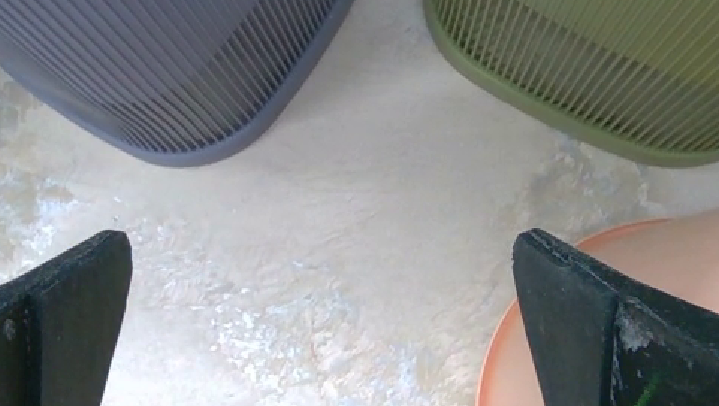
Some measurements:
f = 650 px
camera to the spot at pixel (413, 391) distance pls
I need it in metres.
0.399 metres.
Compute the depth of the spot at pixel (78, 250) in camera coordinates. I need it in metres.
0.126 metres.
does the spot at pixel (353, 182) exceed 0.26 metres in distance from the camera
Yes.
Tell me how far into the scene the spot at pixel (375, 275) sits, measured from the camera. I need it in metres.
0.412 metres.
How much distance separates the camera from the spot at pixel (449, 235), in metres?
0.414 metres.
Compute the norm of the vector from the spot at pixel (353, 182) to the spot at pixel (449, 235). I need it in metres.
0.070 metres.
